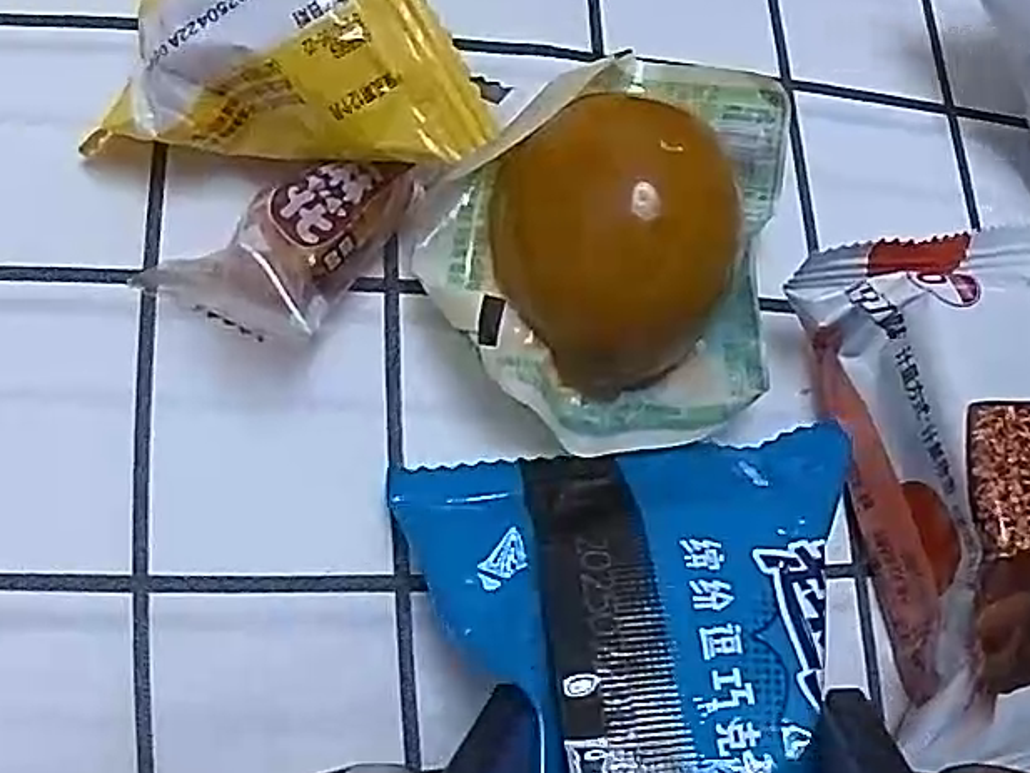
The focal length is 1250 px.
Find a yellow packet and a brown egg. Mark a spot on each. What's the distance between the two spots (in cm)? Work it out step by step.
Yellow packet: at (287, 32), depth ≈ 16.1 cm
Brown egg: at (611, 212), depth ≈ 17.8 cm
Gap across the image ≈ 5.0 cm
Depth gap = 17.8 − 16.1 = 1.7 cm
Distance = √(gap across the image² + depth gap²) = √(5.0² + 1.7²) = 5.3 cm
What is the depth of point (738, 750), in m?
0.142
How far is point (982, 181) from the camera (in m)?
0.246
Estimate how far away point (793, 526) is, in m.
0.162
